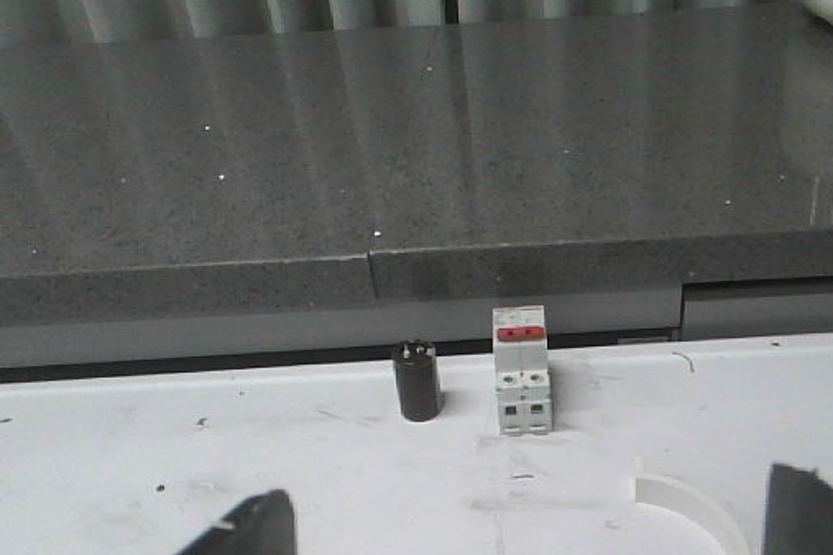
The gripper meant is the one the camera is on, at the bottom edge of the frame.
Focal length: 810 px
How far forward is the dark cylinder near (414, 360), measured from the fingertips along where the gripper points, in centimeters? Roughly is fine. 40 cm
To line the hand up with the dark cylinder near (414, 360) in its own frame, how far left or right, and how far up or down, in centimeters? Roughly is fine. left: 8 cm, then down: 14 cm
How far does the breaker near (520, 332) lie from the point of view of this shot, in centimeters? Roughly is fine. 52 cm
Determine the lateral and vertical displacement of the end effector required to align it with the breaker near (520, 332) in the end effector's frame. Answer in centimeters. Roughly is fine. left: 1 cm, then down: 12 cm
